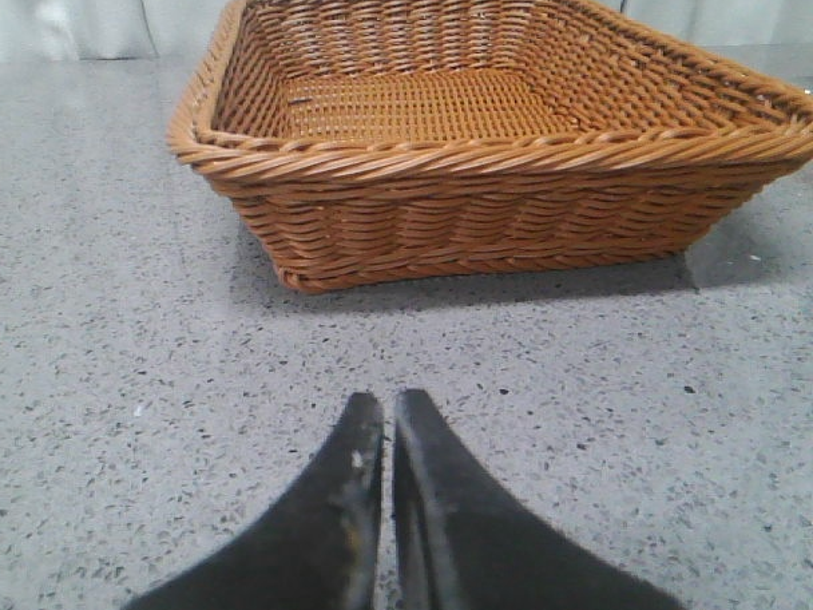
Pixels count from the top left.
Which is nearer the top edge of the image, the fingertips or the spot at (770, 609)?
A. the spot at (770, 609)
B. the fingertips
B. the fingertips
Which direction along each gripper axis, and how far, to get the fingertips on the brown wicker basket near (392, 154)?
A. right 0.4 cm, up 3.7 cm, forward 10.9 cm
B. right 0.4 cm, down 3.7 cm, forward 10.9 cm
A. right 0.4 cm, up 3.7 cm, forward 10.9 cm
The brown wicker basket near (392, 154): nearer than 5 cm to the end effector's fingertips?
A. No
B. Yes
A. No
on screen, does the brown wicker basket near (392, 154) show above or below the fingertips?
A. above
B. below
A. above
